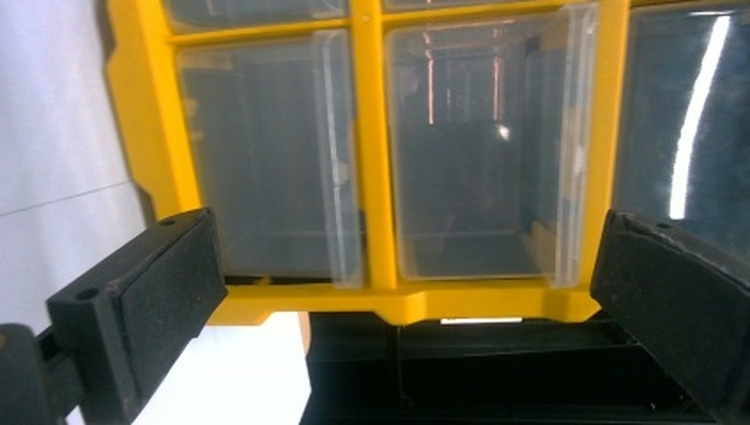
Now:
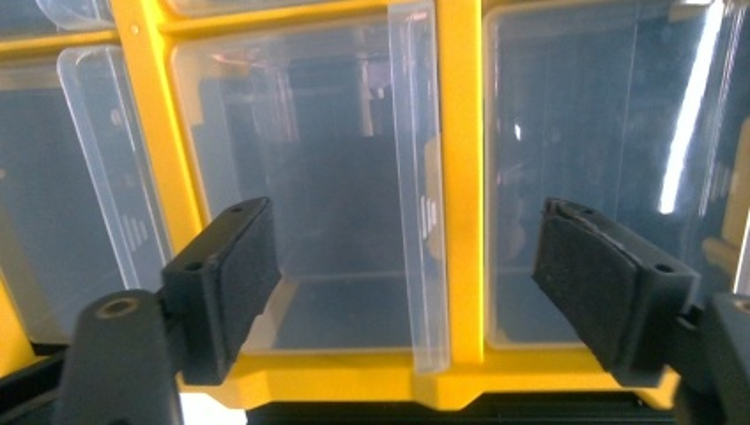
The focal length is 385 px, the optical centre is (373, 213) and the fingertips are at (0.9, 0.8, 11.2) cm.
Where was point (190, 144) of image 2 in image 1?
[389, 113]
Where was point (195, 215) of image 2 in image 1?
[386, 170]
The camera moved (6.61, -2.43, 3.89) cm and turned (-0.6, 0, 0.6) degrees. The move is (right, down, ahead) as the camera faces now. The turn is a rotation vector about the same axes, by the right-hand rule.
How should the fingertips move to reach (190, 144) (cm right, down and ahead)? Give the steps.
Same point in image 1: (389, 113)
Lens distortion: small
Without the rotation = (389, 113) rotated by (0.6, 0, -0.6) degrees = (388, 109)
Shift in x = 388 - 190 = 198 px
Pixels from centre = 388 - 373 = 15 px
Depth = (focal length · move right - pixels from centre · move ahead) / shift = (385 · 6.61 - 15 · 3.89) / 198 = (2544.85 - 58.35) / 198 = 2486.5 / 198 = 12.6 cm
Right of the camera = (x - centre x) · depth / focal length = (190 - 373) · 12.6 / 385 = -6.0 cm
Down from the camera = (y - centre y) · depth / focal length = (144 - 213) · 12.6 / 385 = -2.3 cm
Offset = (right, down, depth) - fingertips = (-6.0, -2.3, 12.6) - (0.9, 0.8, 11.2) = (-6.9, -3.1, 1.4) cm
Would the fingertips close on that exact spot? no
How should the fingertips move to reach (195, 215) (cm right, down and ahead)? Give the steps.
Same point in image 1: (386, 170)
Lens distortion: small
Without the rotation = (386, 170) rotated by (0.6, 0, -0.6) degrees = (386, 166)
Shift in x = 386 - 195 = 191 px
Pixels from centre = 386 - 373 = 13 px
Depth = (focal length · move right - pixels from centre · move ahead) / shift = (385 · 6.61 - 13 · 3.89) / 191 = (2544.85 - 50.57) / 191 = 2494.28 / 191 = 13.1 cm
Right of the camera = (x - centre x) · depth / focal length = (195 - 373) · 13.1 / 385 = -6.1 cm
Down from the camera = (y - centre y) · depth / focal length = (215 - 213) · 13.1 / 385 = 0.1 cm
Offset = (right, down, depth) - fingertips = (-6.1, 0.1, 13.1) - (0.9, 0.8, 11.2) = (-7.0, -0.7, 1.9) cm
Would the fingertips close on that exact spot? no
